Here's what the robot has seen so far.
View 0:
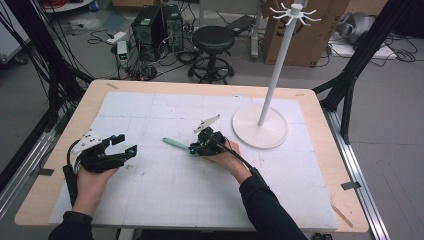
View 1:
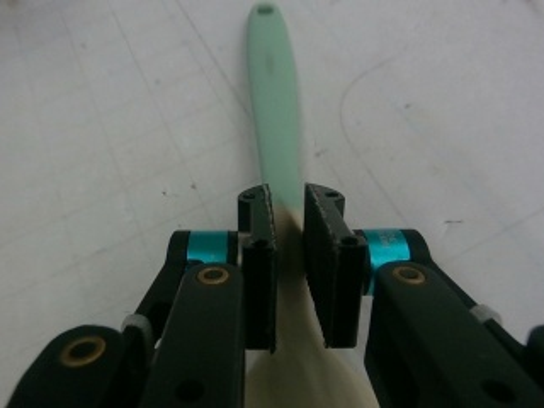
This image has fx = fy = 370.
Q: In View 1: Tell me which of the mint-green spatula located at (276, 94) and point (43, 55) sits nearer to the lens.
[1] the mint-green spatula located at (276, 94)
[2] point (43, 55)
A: 1
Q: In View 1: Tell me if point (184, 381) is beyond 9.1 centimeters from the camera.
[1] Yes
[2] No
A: 2
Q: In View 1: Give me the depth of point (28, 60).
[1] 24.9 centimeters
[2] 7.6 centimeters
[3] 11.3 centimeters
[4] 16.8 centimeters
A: 4
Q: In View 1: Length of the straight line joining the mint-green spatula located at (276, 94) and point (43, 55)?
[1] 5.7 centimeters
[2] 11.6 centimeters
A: 2
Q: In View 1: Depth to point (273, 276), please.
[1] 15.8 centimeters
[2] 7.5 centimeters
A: 2
